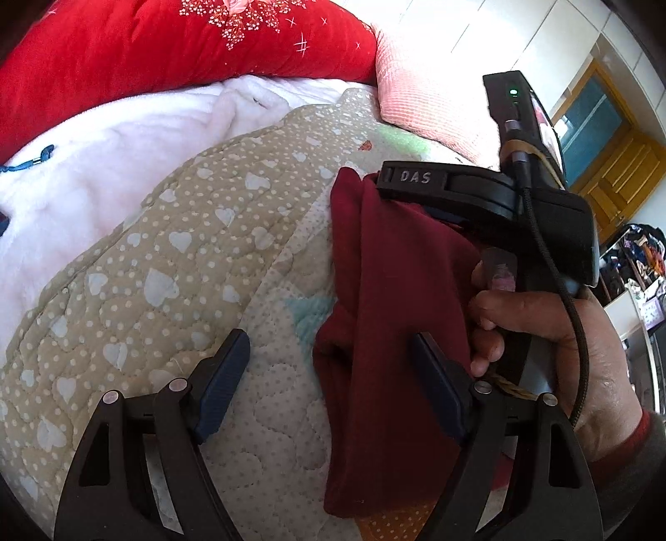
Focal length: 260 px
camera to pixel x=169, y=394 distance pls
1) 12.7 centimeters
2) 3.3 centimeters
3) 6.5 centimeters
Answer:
3
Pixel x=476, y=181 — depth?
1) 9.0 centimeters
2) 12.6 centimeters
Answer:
1
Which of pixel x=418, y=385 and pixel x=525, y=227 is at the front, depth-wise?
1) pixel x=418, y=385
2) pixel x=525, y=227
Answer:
2
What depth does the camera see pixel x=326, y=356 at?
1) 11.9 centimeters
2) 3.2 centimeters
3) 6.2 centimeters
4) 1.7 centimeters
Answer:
1
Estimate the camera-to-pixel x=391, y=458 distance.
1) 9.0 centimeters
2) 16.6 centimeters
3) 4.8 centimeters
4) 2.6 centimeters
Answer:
1
